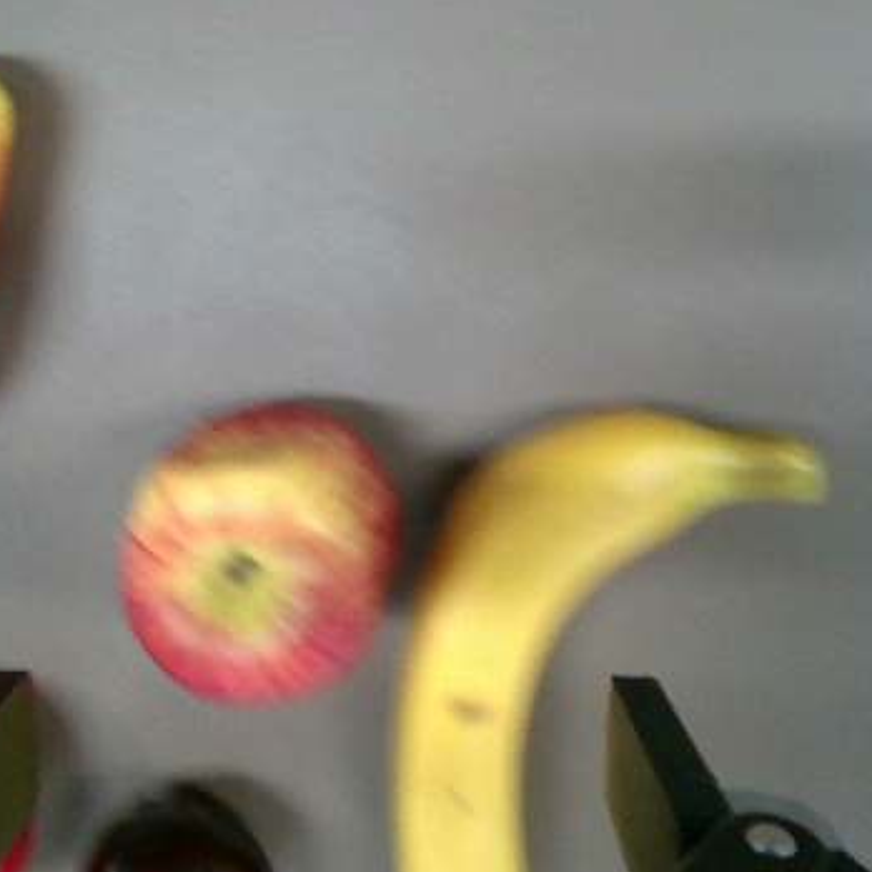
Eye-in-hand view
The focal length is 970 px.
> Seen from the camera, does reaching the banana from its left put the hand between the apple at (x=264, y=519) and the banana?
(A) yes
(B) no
A
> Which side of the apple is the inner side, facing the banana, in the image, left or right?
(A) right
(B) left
A
